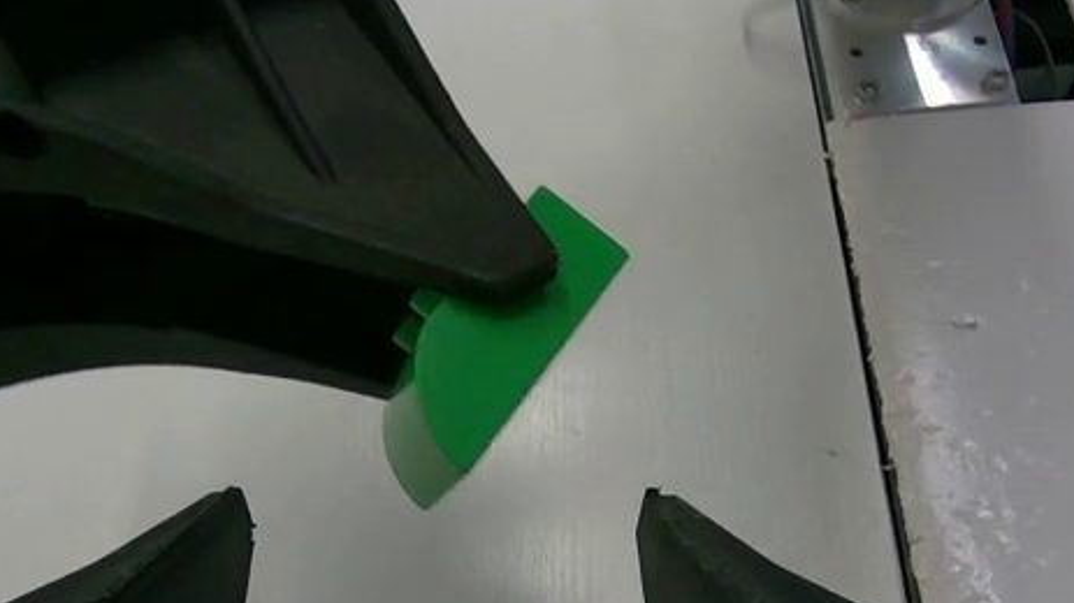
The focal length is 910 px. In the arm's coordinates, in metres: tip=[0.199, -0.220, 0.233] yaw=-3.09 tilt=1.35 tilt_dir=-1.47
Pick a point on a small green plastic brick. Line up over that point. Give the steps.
Small green plastic brick: at (481, 358)
Where the gripper would land: (441, 519)
Gap right in the picture ≈ 0.011 m
Gap up in the picture ≈ 0.015 m
Picture right, in the arm's axes = (cos(yaw), sin(yaw)) = (cos(-3.09), sin(-3.09)) = (-0.999, -0.052)
Picture up, in the arm's axes = (-sin(yaw), cos(yaw)) = (0.052, -0.999)
Move = gap right × picture right + gap up × picture up = 0.011 × (-0.999, -0.052) + 0.015 × (0.052, -0.999) = (-0.010, -0.016) m
New position = tip + move = (0.199, -0.220) + (-0.010, -0.016) = (0.189, -0.236) m
Length of the move = √((-0.010)² + (-0.016)²) = 0.019 m
Lined up before moving (within 0.02 m)? 0.019 < 0.02, so yes
